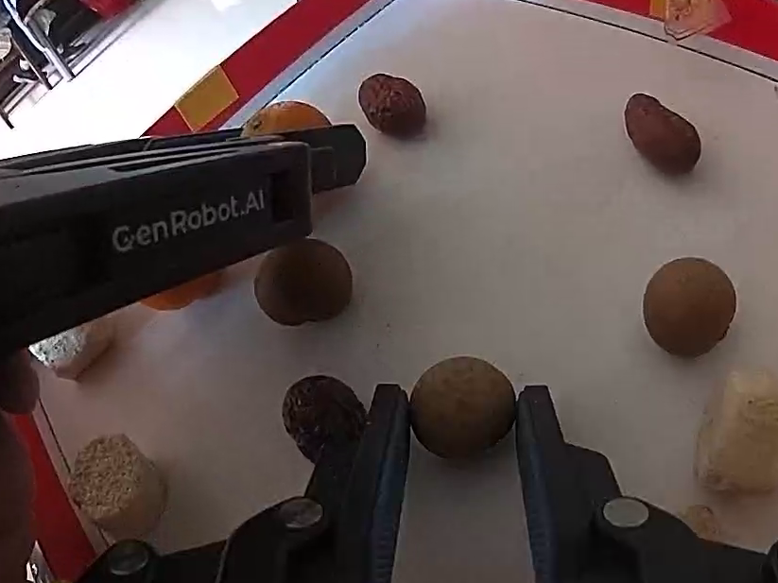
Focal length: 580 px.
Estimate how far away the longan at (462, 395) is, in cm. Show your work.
Actual span ≈ 2.3 cm
Edges: (462, 355), (462, 461)
Span in pixels = 461 - 355 = 106 px
Depth = focal length × actual span / span in pixels = 580 × 2.3 / 106 = 12.6 cm
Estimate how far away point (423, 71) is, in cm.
21.9
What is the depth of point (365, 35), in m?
0.245
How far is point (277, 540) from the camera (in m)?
0.071
